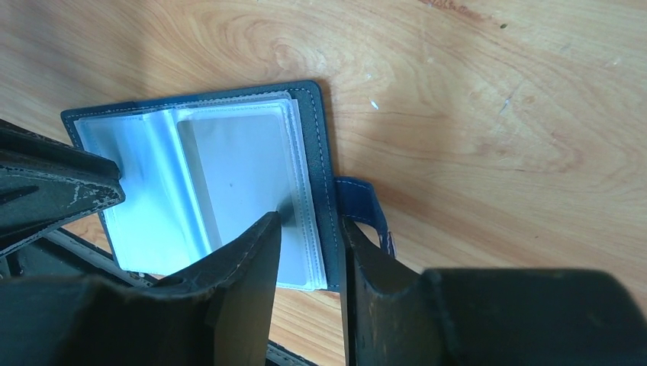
The grey credit card at <236, 171> appears at a camera distance of 15.6 cm.
The z-distance from the camera to the clasp strap at <365, 205> is 14.3 cm.
Of point <20, 165> and point <70, 165>, the one nearer the lens is point <20, 165>.
A string stretched from the grey credit card at <236, 171> to the clasp strap at <365, 205> would measure 6.2 cm.
In this photo, of point <94, 242> and point <610, 242>, the more distant one is point <94, 242>.
